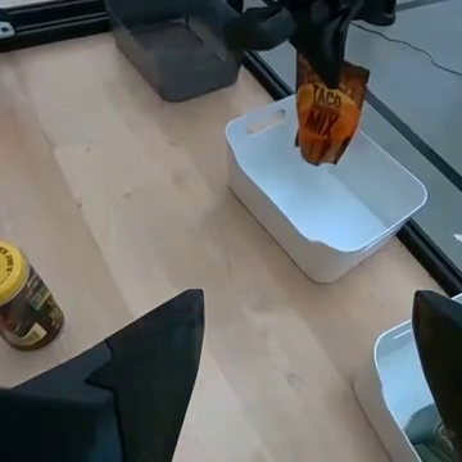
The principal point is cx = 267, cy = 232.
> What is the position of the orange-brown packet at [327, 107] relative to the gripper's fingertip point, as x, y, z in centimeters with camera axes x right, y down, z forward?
(4.9, -14.4, 30.5)
